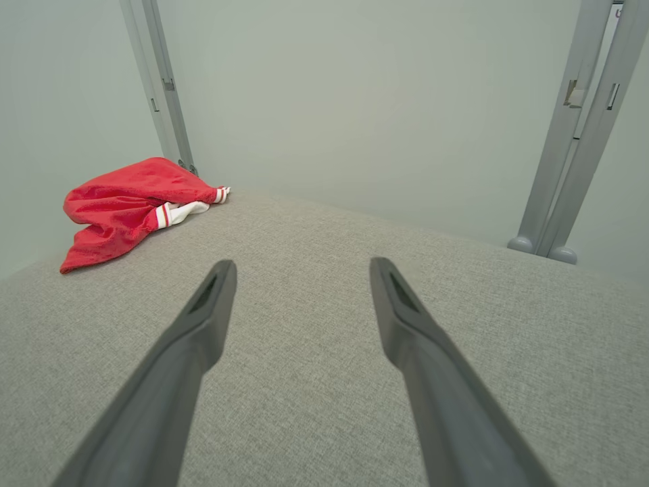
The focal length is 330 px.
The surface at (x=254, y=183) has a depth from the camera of 979 mm.
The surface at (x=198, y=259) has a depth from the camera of 360 mm.
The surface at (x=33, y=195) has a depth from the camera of 708 mm.
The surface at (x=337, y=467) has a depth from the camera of 182 mm.
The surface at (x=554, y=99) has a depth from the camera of 525 mm.
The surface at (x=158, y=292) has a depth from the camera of 314 mm.
